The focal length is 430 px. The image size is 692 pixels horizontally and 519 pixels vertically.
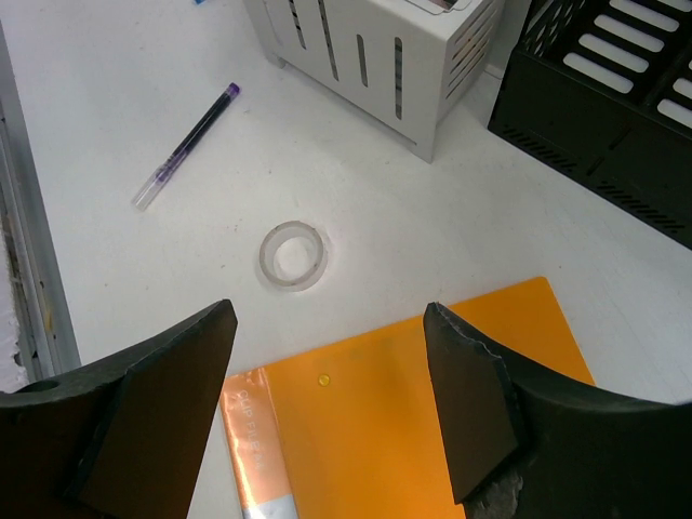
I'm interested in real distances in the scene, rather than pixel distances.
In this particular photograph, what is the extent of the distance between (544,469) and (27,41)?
1.936 ft

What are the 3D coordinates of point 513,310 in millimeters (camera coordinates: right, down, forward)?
(118, 32, 299)

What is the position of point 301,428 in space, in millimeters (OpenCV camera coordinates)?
(-31, 111, 287)

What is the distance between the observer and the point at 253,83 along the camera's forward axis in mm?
389

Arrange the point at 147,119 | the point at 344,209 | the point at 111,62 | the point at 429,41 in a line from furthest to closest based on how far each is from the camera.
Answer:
1. the point at 111,62
2. the point at 147,119
3. the point at 344,209
4. the point at 429,41

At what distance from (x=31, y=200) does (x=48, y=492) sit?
1.413 ft

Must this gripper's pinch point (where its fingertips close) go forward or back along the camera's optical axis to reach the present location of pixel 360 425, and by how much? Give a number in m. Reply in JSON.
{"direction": "forward", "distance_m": 0.135}

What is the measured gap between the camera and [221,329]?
0.136 metres

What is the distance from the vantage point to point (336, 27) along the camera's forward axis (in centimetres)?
27.7

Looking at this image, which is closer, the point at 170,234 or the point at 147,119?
the point at 170,234

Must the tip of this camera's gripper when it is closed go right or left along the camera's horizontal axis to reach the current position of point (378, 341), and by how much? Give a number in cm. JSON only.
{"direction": "right", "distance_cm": 2.9}

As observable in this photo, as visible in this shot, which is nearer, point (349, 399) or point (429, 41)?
point (429, 41)

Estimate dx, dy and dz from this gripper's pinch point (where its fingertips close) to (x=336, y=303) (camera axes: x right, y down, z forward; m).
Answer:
(-0.001, 0.012, 0.172)

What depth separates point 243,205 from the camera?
0.355 meters

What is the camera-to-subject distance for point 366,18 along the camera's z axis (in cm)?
25.2

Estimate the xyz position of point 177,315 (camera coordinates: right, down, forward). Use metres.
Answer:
(-0.134, 0.039, 0.335)

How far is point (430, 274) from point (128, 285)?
9.67 inches

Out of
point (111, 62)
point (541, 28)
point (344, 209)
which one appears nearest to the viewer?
point (541, 28)

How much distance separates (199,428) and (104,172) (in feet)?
1.137

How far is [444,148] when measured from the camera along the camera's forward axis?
34.7 centimetres

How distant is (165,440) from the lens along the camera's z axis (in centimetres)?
9.5

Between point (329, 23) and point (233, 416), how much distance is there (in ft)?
0.902

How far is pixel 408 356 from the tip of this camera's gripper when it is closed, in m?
0.160

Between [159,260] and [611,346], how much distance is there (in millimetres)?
349

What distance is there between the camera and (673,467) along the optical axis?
0.043m

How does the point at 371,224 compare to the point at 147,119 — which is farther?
the point at 147,119

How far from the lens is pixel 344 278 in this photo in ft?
1.070
